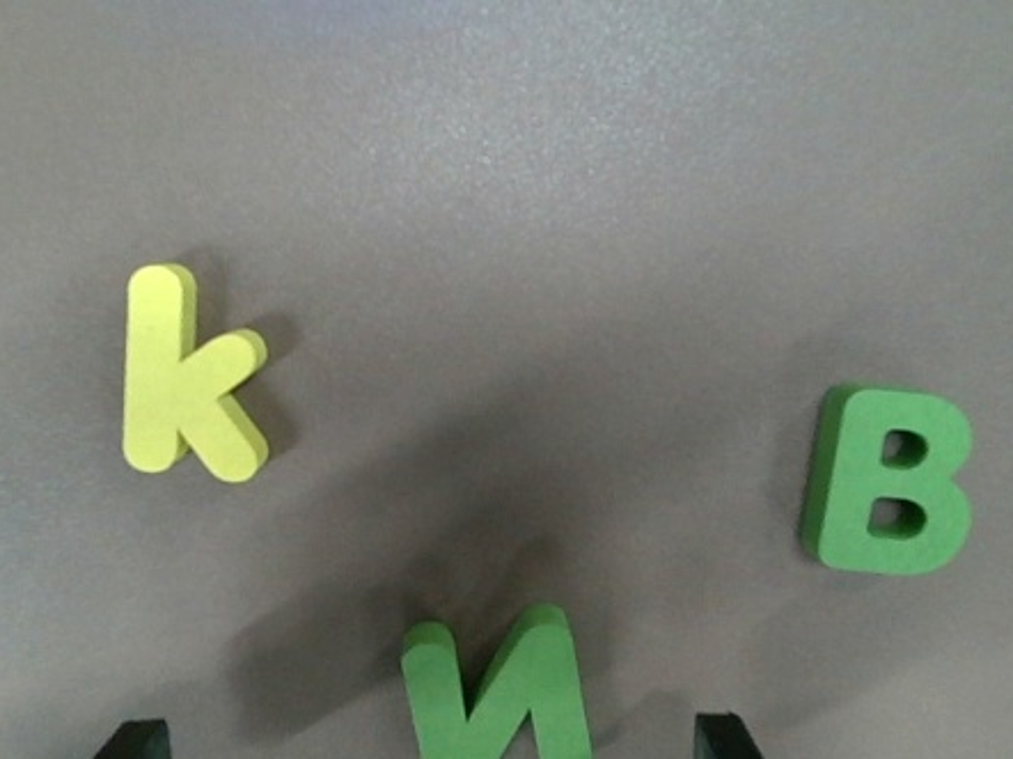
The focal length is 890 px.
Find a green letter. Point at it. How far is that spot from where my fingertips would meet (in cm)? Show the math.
Where the fingertips would meet: at (434, 730), depth ~ 16.4 cm
Green letter: at (530, 679), depth ~ 15.0 cm
Ahead = object depth - fingertip depth = 15.0 - 16.4 = -1.4 cm
Right of the fingertips ~ 1.7 cm
Down from the fingertips ~ -1.4 cm
Distance = sqrt(ahead**2 + right**2 + down**2) = sqrt((-1.4)**2 + 1.7**2 + (-1.4)**2) = 2.6 cm
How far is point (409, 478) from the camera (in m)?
0.15
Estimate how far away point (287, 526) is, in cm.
15.3
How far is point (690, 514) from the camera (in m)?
0.15
